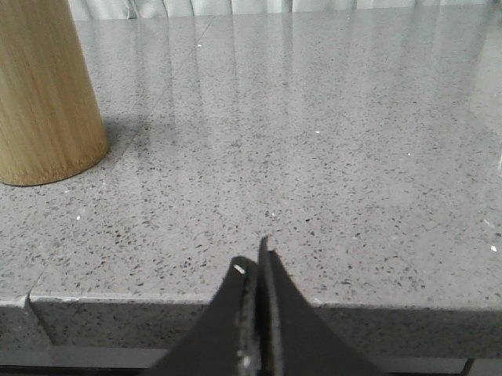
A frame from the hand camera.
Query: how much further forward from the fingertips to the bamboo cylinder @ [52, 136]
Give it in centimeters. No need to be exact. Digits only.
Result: 14
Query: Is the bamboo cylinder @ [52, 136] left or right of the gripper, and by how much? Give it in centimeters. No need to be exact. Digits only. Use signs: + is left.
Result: 13
